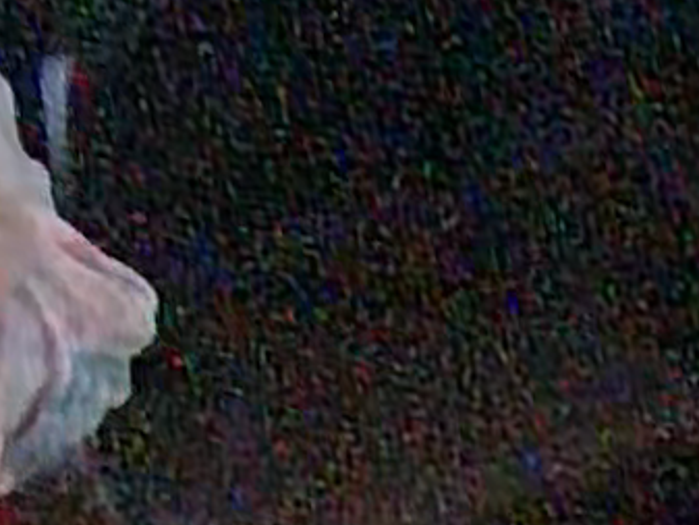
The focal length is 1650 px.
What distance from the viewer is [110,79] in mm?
663

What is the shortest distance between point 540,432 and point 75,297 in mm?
278

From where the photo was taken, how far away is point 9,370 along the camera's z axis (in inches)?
20.87

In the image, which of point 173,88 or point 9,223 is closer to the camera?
point 9,223

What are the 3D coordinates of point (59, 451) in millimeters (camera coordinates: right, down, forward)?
(-95, 62, 544)

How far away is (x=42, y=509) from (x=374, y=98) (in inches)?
7.78

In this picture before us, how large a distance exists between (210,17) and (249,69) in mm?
24

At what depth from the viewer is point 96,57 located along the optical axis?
26.02 inches

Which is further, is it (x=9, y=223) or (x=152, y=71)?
(x=152, y=71)

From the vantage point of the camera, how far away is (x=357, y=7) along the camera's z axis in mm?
593

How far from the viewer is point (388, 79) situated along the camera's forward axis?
0.613 meters

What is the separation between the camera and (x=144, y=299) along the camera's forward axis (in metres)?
0.559

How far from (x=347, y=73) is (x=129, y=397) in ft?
0.500

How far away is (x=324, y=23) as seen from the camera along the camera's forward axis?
0.606 m

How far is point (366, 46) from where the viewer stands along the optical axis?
0.614 m

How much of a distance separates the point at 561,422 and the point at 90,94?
9.89 inches

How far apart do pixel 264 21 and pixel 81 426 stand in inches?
6.60

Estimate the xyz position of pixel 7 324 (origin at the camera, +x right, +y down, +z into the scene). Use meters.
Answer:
(-0.109, 0.020, 0.533)

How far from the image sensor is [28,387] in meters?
0.535

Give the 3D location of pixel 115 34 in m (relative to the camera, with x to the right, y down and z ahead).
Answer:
(-0.091, -0.089, 0.652)
